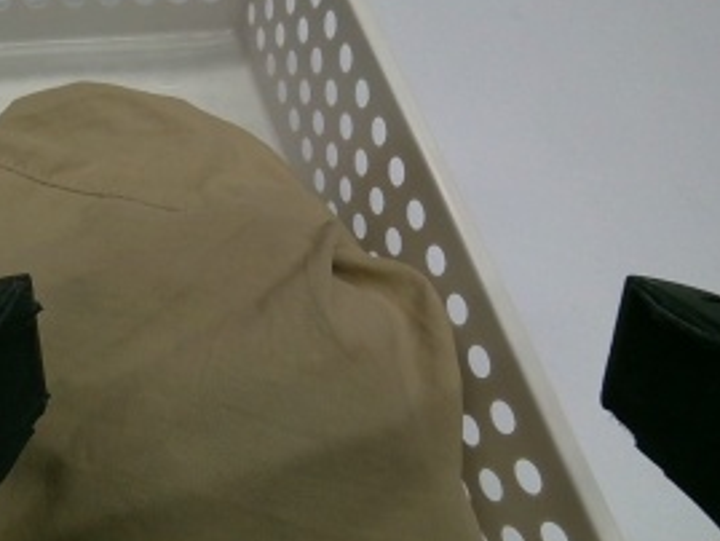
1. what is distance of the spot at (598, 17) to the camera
36.8 cm.
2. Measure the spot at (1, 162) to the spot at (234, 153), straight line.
6.2 cm.
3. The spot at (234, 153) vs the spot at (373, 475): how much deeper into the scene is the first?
4.1 cm.
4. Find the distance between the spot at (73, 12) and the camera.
23.6 cm.
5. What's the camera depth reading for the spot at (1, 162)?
13.1 cm.
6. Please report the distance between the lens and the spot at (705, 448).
7.8 cm.
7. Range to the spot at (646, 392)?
8.6 cm.
